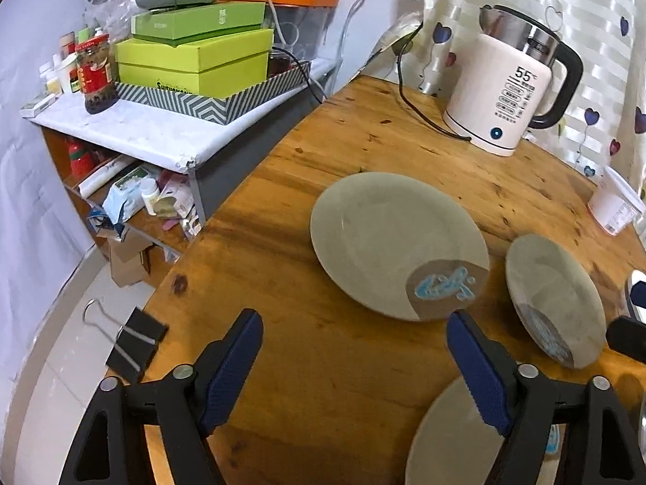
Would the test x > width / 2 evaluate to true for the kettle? yes
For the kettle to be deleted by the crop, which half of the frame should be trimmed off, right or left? right
